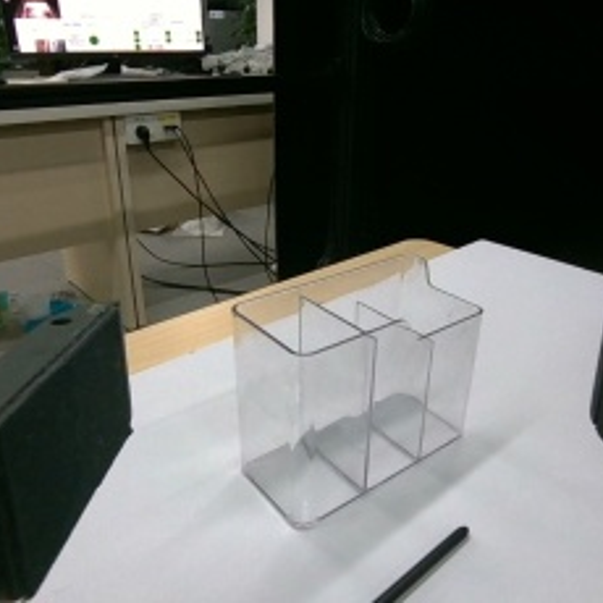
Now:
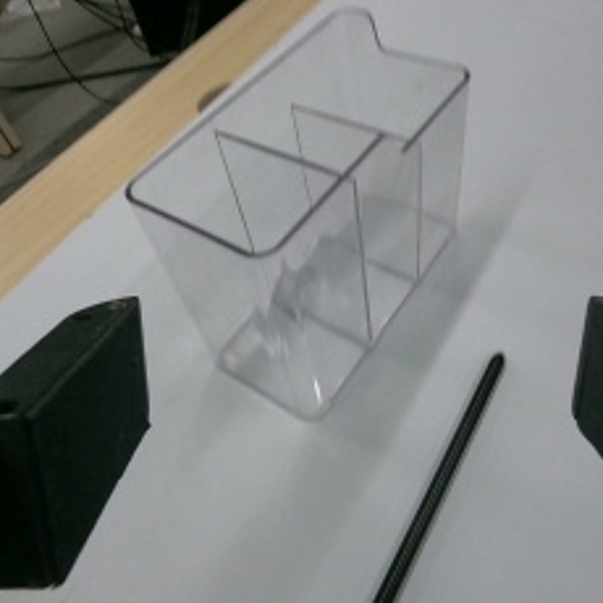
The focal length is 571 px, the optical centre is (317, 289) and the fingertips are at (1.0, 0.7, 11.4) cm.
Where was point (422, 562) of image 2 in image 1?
out of view
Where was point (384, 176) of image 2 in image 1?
[400, 354]
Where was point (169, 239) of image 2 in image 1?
[247, 344]
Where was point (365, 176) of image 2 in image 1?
[385, 342]
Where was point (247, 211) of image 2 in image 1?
[304, 333]
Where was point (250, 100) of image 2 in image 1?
[330, 284]
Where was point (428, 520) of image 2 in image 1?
out of view
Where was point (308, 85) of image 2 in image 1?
[373, 293]
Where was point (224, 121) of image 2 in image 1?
[308, 291]
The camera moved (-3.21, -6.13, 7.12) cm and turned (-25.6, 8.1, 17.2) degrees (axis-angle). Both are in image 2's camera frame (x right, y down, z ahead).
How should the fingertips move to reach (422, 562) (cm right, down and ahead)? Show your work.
In image 1: out of view, so can't triangulate
Depth by eye ≈ 19.3 cm
Right of the camera = (x - centre x) × depth / focal length = (422 - 317) × 19.3 / 571 = 3.5 cm
Down from the camera = (y - centre y) × depth / focal length = (562 - 289) × 19.3 / 571 = 9.2 cm
From the fingertips = (right, down, depth) - fingertips = (3.5, 9.2, 19.3) - (1.0, 0.7, 11.4) = (2.5, 8.5, 7.9) cm
Between the fingers? no
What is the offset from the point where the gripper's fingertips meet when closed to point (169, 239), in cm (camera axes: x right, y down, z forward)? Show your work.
In image 1: (247, 344)
Lens distortion: small
Corrected for the turn = (247, 344) rotated by (25.6, -8.1, -17.2) degrees = (138, 115)
Disparity in y = 115 - 239 = -124 px
Pixels from centre = 115 - 289 = -174 px
Depth = (focal length × move down - pixels from centre × move ahead) / disparity = (571 × (-6.13) - (-174) × 7.12) / (-124) = (-3500.23 - (-1238.88)) / (-124) = -2261.35 / (-124) = 18.2 cm
Right of the camera = (x - centre x) × depth / focal length = (169 - 317) × 18.2 / 571 = -4.7 cm
Down from the camera = (y - centre y) × depth / focal length = (239 - 289) × 18.2 / 571 = -1.6 cm
From the fingertips = (right, down, depth) - fingertips = (-4.7, -1.6, 18.2) - (1.0, 0.7, 11.4) = (-5.7, -2.3, 6.8) cm
Between the fingers? no
